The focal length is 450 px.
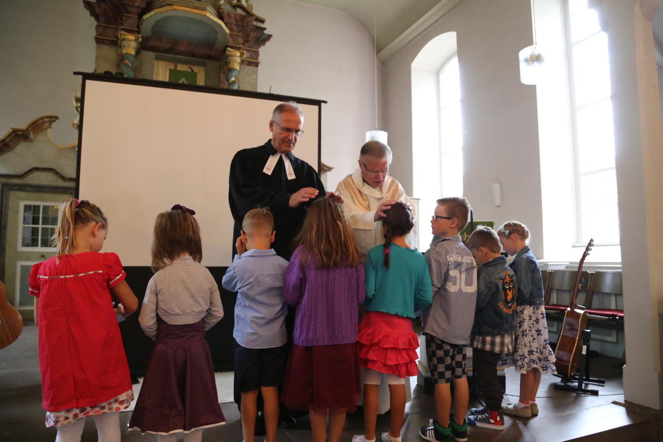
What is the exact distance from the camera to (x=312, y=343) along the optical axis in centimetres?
213

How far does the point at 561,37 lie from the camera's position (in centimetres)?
666

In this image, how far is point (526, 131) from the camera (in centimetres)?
652

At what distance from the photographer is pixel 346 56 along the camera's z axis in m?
10.0

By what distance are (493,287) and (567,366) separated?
4.84 feet

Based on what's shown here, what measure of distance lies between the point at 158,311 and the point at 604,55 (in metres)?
6.56

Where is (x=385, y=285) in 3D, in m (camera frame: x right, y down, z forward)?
(0.27, 0.33, 2.31)

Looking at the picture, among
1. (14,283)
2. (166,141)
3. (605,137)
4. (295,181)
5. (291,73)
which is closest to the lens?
(295,181)

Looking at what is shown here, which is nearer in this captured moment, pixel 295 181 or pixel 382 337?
pixel 382 337

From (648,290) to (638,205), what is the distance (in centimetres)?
57

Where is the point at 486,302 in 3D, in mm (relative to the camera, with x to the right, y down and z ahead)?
(913, 480, 2672)

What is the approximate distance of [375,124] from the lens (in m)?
10.2

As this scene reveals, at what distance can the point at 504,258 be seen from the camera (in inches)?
108

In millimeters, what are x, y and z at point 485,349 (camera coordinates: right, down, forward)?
(901, 748, 2650)

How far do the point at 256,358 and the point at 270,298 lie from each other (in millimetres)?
305

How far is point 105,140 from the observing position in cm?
395

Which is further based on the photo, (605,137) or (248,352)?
(605,137)

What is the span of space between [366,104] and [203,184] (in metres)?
6.61

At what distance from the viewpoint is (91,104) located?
3930 millimetres

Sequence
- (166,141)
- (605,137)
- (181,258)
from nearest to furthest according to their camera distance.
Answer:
(181,258) < (166,141) < (605,137)

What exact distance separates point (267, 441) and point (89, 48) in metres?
8.31

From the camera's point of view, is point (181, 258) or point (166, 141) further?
point (166, 141)

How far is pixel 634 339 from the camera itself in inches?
122
